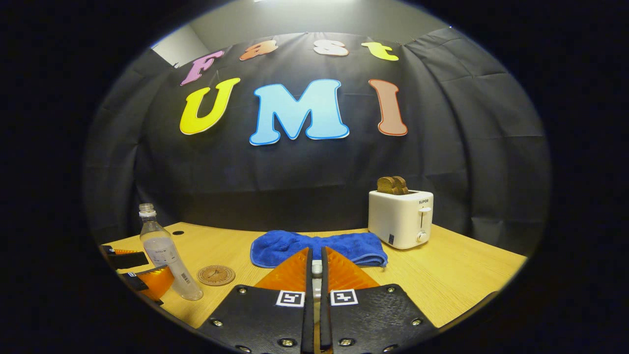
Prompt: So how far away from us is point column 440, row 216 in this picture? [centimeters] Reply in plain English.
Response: Point column 440, row 216 appears at a camera distance of 52 centimetres.

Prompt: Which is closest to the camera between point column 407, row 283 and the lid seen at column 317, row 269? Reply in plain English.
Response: Depth-wise, of point column 407, row 283 and the lid seen at column 317, row 269, the nearer is the lid seen at column 317, row 269.

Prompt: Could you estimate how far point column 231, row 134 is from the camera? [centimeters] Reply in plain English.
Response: The z-distance from the camera to point column 231, row 134 is 54 centimetres.

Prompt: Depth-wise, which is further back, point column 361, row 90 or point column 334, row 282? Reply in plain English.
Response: Of point column 361, row 90 and point column 334, row 282, the more remote from the camera is point column 361, row 90.

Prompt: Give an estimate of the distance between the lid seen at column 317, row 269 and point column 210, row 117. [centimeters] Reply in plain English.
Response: The lid seen at column 317, row 269 and point column 210, row 117 are 72 centimetres apart.

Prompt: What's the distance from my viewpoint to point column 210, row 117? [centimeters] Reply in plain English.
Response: The depth of point column 210, row 117 is 50 centimetres.

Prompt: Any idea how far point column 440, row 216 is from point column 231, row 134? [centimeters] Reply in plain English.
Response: The Euclidean distance from point column 440, row 216 to point column 231, row 134 measures 98 centimetres.

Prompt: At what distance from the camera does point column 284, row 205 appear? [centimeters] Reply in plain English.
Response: The range from the camera to point column 284, row 205 is 56 centimetres.

